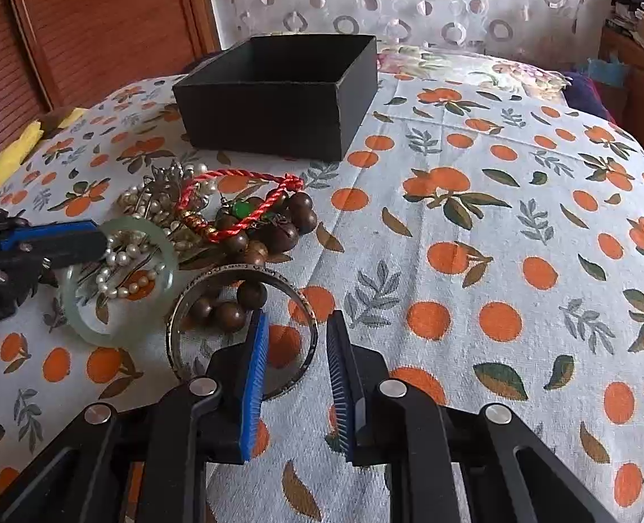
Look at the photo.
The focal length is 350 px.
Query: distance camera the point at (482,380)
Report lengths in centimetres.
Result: About 12.5 centimetres from the camera.
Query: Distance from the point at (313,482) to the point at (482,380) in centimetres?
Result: I'd say 7.7 centimetres.
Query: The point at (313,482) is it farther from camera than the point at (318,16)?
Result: no
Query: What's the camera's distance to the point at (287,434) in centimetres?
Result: 11.9 centimetres.
